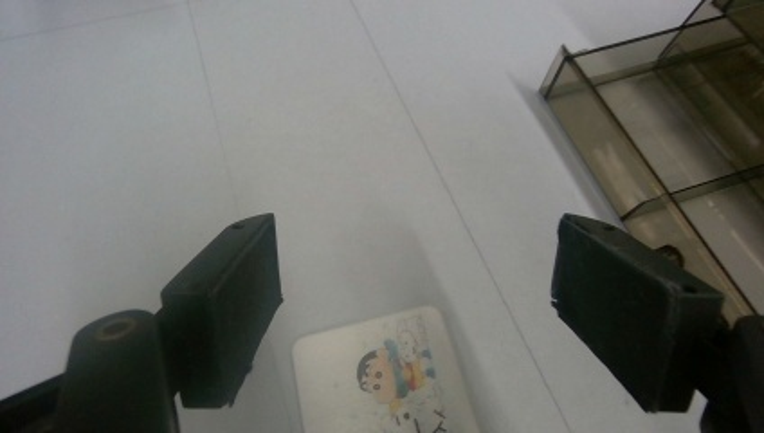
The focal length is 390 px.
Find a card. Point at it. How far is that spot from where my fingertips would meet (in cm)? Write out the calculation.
Where the fingertips would meet: at (412, 239), depth ≈ 11.2 cm
Card: at (381, 383), depth ≈ 13.7 cm
Forward = object depth - fingertip depth = 13.7 - 11.2 = 2.5 cm
Right of the fingertips ≈ -0.9 cm
Down from the fingertips ≈ 5.2 cm
Straight-line distance = √(forward² + right² + down²) = √(2.5² + (-0.9)² + 5.2²) = 5.8 cm
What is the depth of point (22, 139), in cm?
18.3
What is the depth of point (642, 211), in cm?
15.8
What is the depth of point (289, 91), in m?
0.201
